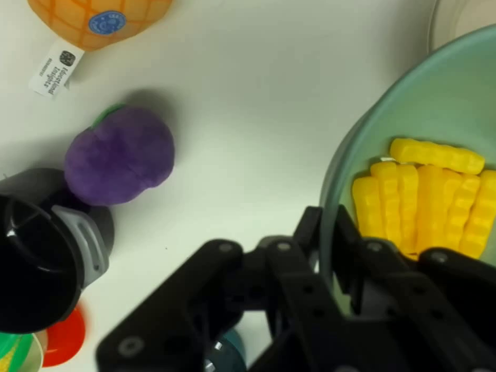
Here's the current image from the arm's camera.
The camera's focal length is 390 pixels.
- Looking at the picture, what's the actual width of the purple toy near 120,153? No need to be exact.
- That'd be about 8 cm.
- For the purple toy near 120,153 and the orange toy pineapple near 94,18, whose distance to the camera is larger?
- The purple toy.
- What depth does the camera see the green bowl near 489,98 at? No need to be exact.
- Roughly 18 cm.
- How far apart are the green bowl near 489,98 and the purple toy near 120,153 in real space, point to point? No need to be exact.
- About 23 cm apart.
